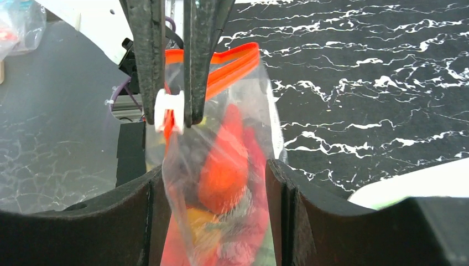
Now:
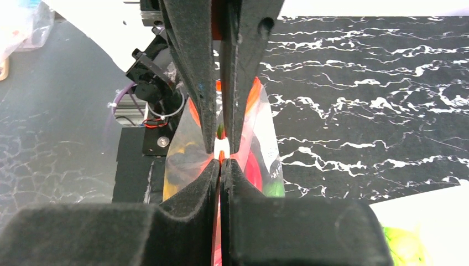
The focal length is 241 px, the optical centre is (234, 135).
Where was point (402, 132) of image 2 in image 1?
[409, 109]
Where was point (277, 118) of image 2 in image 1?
[278, 104]
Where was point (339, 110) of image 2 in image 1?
[342, 92]
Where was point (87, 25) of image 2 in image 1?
[74, 17]
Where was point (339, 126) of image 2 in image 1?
[343, 108]
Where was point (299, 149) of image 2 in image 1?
[302, 134]
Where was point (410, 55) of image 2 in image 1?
[413, 31]
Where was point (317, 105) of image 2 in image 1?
[319, 88]
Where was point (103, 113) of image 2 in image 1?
[101, 111]
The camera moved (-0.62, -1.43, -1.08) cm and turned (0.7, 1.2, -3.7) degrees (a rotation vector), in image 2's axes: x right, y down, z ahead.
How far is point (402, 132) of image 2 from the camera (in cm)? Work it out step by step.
Same point in image 1: (409, 109)
Lens distortion: small
With the camera's turn undone = (409, 109) rotated by (-0.7, -1.2, 3.7) degrees = (402, 123)
Disparity in y = 123 − 132 = -9 px, too small to triangulate
Depth by eye ≈ 43.8 cm
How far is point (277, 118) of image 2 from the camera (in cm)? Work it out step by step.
Same point in image 1: (278, 104)
Lens distortion: small
With the camera's turn undone = (278, 104) rotated by (-0.7, -1.2, 3.7) degrees = (275, 110)
Disparity in y = 110 − 118 = -8 px, too small to triangulate
Depth by eye ≈ 44.4 cm
